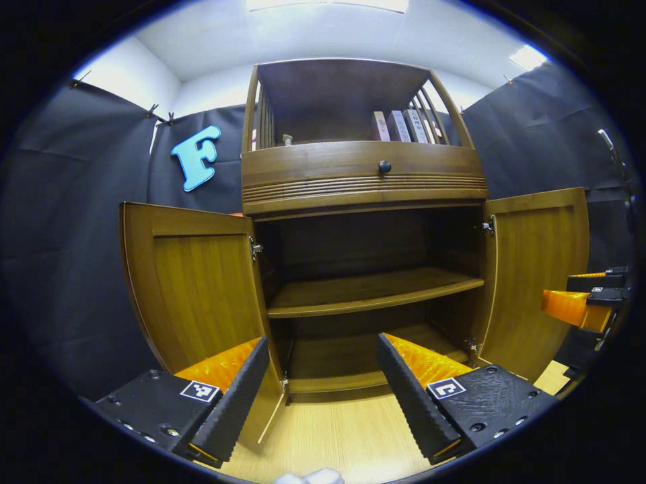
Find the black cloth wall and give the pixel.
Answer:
[65,235]

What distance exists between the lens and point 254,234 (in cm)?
39.1

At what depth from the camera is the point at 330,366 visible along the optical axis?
1.800ft

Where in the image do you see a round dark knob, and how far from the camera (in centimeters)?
(384, 165), 37.0 centimeters

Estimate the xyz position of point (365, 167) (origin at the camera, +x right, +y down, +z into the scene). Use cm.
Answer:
(8.0, -16.2, 38.4)

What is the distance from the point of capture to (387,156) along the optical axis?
1.266 feet

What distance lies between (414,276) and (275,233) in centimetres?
43.5

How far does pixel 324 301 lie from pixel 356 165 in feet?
1.068

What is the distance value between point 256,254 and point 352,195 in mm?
218

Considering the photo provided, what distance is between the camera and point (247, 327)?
1.032 feet

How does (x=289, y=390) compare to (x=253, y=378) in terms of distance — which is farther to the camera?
(x=289, y=390)

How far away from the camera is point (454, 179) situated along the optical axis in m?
0.388

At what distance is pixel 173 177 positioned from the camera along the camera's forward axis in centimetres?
74.0

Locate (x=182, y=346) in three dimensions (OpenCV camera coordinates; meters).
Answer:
(-0.136, 0.113, 0.150)

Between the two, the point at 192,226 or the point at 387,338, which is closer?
the point at 387,338

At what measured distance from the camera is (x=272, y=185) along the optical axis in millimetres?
377

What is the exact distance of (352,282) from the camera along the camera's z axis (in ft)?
1.974

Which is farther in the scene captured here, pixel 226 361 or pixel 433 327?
pixel 433 327

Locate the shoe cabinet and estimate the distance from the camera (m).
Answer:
(363, 181), 0.384 m

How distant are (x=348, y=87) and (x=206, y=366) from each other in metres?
0.841
